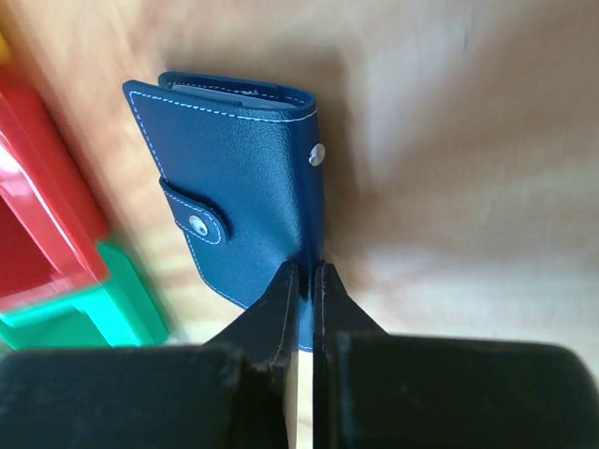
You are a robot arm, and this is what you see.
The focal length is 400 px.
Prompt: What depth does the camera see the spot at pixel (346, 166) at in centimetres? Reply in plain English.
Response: Close to 13.1 cm.

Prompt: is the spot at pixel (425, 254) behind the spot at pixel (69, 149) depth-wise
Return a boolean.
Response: False

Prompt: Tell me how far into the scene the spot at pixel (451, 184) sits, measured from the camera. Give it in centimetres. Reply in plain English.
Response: Roughly 11.4 cm.

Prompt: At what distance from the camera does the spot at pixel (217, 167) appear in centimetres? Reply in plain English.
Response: Around 13.5 cm.

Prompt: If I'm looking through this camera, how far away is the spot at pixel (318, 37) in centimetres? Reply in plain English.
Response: 11.0 cm.

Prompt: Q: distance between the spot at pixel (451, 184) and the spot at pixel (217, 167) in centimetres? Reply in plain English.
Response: It's about 7.4 cm.

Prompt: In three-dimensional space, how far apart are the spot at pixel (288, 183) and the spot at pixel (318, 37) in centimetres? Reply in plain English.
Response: Best guess: 4.1 cm.

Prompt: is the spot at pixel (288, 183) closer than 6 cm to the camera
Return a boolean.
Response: False

